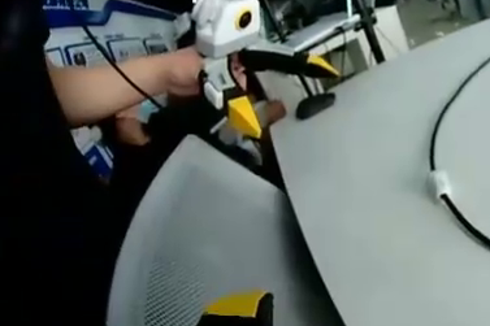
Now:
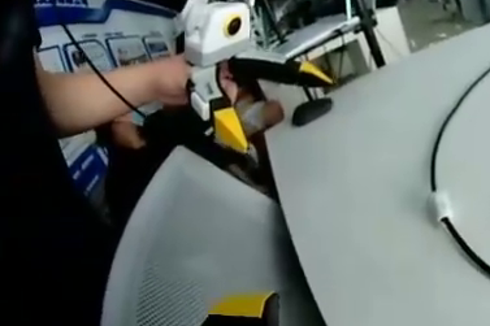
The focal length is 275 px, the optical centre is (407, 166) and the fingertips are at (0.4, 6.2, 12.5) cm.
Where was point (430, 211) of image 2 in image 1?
[430, 189]
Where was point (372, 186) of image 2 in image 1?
[375, 171]
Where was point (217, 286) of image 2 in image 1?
[225, 276]
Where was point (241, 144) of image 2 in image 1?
[255, 130]
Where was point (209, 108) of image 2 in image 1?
[223, 97]
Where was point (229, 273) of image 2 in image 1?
[237, 263]
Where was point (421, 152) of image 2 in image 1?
[421, 140]
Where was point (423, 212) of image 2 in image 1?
[423, 191]
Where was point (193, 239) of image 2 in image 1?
[201, 229]
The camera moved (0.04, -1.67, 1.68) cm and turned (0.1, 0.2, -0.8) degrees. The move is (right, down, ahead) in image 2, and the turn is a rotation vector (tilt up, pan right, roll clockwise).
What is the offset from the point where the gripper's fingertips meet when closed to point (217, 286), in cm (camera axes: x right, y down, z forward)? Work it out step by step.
Same point in image 1: (225, 276)
Lens distortion: too large to triangulate
Depth by eye ≈ 21.1 cm
Right of the camera ≈ -19.3 cm
Down from the camera ≈ 12.3 cm
Offset = (right, down, depth) − fingertips = (-19.3, 12.3, 21.1) − (0.4, 6.2, 12.5) = (-19.7, 6.1, 8.6) cm
Would closing now pinch that exact spot? no
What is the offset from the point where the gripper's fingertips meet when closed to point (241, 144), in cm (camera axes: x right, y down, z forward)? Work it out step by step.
Same point in image 1: (255, 130)
Lens distortion: too large to triangulate
Depth by eye ≈ 20.8 cm
Right of the camera ≈ -14.5 cm
Down from the camera ≈ -1.9 cm
Offset = (right, down, depth) − fingertips = (-14.5, -1.9, 20.8) − (0.4, 6.2, 12.5) = (-14.9, -8.1, 8.3) cm
Would closing now pinch that exact spot? no
